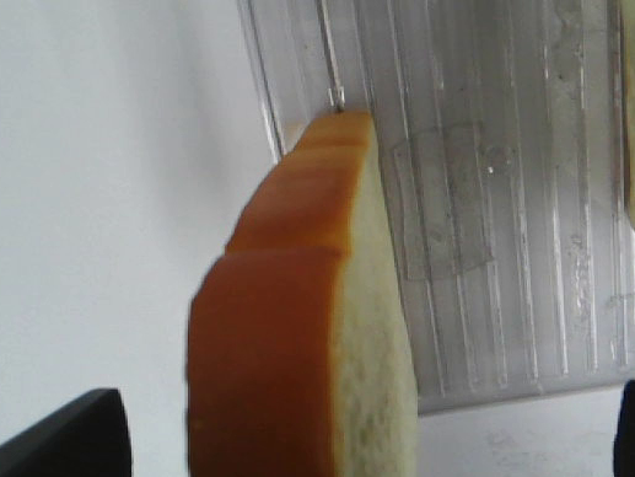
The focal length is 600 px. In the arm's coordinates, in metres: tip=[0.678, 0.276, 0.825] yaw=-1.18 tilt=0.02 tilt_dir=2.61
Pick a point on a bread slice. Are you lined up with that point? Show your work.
Bread slice: at (302, 418)
Where the gripper would land: (371, 427)
Offset right in the image ≈ -0.010 m
Offset up in the image ≈ 0.027 m
Image right, in the arm's axes = (cos(yaw), sin(yaw)) = (cos(-1.18), sin(-1.18)) = (0.381, -0.925)
Image up, in the arm's axes = (-sin(yaw), cos(yaw)) = (0.925, 0.381)
Move = offset right × image right + offset up × image up = -0.010 × (0.381, -0.925) + 0.027 × (0.925, 0.381) = (0.021, 0.020) m
New position = tip + move = (0.678, 0.276) + (0.021, 0.020) = (0.699, 0.296) m
Length of the move = √(0.021² + 0.020²) = 0.029 m
Lined up (within 0.02 m)? 0.029 ≥ 0.02, so no
